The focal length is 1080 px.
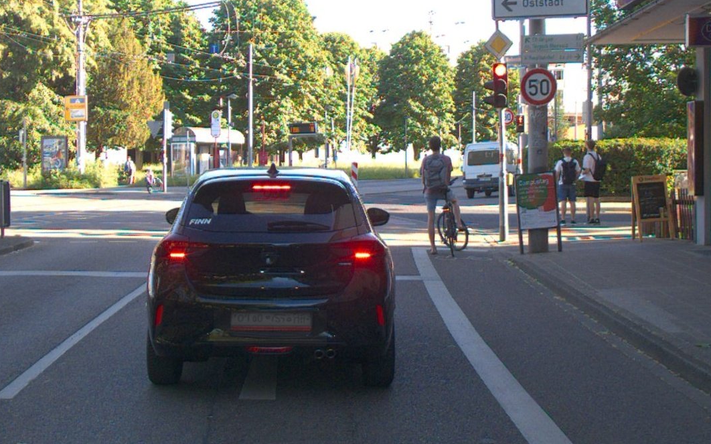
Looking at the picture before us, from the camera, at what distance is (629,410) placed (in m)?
6.96

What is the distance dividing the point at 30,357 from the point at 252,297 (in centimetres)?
227

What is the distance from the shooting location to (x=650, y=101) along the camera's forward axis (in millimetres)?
39965

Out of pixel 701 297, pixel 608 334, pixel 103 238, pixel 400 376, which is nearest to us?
pixel 400 376

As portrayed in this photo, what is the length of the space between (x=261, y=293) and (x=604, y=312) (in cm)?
477

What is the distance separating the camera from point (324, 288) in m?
6.96

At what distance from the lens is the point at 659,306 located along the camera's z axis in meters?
10.4

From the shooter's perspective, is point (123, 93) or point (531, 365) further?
point (123, 93)

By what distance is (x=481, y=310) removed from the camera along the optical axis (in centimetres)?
1112

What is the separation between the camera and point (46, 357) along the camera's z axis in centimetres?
826

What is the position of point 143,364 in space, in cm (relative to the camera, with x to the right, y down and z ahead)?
(-156, 100, 798)

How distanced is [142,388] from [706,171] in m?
12.0

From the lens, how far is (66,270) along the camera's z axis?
1439 cm

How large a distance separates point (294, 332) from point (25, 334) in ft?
11.4

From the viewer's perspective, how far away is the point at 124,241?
64.2 feet

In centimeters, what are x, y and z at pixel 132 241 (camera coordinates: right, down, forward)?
(-404, 34, 1952)

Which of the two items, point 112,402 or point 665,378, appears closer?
point 112,402

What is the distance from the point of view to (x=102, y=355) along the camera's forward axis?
837 centimetres

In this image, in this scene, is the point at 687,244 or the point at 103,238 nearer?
the point at 687,244

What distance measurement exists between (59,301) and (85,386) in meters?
4.63

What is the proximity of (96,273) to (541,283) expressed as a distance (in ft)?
18.8

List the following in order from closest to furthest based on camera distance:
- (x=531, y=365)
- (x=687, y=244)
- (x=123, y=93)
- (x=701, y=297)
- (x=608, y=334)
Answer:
(x=531, y=365)
(x=608, y=334)
(x=701, y=297)
(x=687, y=244)
(x=123, y=93)

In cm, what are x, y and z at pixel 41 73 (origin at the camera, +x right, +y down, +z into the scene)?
(-1746, -784, 5908)
